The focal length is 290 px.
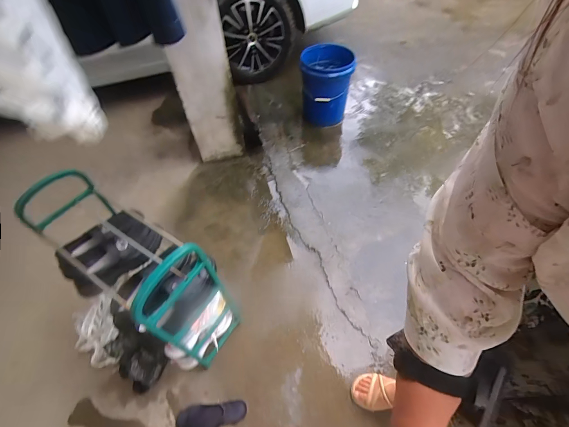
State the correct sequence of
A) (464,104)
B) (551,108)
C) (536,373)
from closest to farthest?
1. (551,108)
2. (536,373)
3. (464,104)

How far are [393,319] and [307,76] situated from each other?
1340 mm

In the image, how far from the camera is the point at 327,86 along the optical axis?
163.7cm

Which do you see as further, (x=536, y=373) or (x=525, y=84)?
(x=536, y=373)

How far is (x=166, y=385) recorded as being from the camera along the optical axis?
39.04 inches

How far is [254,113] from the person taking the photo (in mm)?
2091

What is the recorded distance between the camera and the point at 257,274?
47.48 inches

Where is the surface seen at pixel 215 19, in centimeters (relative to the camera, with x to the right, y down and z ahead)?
(-27.3, -76.7, 113.0)

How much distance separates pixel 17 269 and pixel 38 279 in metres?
0.07

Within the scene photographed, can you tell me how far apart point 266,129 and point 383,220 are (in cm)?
95.3

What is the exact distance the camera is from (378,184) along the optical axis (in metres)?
1.58

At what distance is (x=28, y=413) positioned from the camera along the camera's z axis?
96.1 cm

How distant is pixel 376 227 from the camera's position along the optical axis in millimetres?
1344

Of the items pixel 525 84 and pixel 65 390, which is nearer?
pixel 525 84

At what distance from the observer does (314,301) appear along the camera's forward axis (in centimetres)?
114.7

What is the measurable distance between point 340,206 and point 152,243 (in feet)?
2.95

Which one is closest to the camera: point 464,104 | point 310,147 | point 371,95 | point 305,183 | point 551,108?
point 551,108

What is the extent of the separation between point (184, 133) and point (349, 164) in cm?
105.1

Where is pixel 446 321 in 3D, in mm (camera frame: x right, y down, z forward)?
(154, 103, 275)

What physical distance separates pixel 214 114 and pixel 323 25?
1407mm

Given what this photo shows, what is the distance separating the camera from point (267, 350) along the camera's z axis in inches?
41.85

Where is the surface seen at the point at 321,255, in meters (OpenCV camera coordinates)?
(0.165, 0.185, 1.277)
